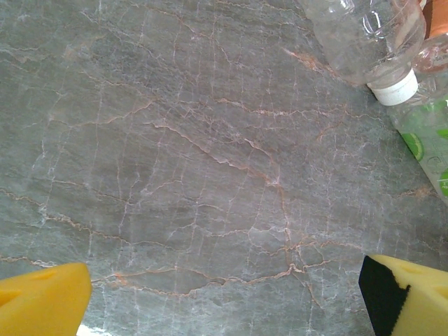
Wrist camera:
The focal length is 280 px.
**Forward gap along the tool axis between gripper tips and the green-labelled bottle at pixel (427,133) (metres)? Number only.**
0.140

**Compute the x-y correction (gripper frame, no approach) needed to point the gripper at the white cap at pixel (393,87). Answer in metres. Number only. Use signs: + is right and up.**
(0.131, 0.036)

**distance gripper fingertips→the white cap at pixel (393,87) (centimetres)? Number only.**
20.4

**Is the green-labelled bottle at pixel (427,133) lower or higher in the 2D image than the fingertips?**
higher

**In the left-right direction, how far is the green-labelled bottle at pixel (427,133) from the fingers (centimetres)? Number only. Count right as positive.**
16.1

